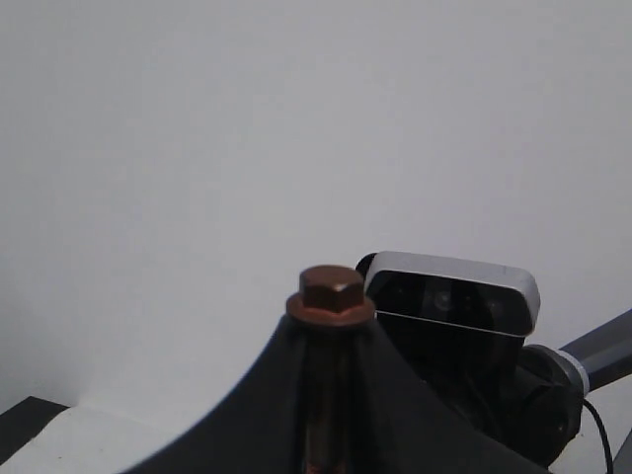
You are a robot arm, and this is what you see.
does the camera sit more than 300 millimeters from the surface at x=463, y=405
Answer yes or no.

No.

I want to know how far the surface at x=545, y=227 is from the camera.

Approximately 580 millimeters.

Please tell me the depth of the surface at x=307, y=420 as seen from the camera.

Approximately 105 millimeters.

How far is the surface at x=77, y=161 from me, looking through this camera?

Approximately 661 millimeters.

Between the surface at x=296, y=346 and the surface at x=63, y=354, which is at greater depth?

The surface at x=63, y=354.

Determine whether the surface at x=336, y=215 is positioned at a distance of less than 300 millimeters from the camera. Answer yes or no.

No.

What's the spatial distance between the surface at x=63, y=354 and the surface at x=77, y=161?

Approximately 295 millimeters.

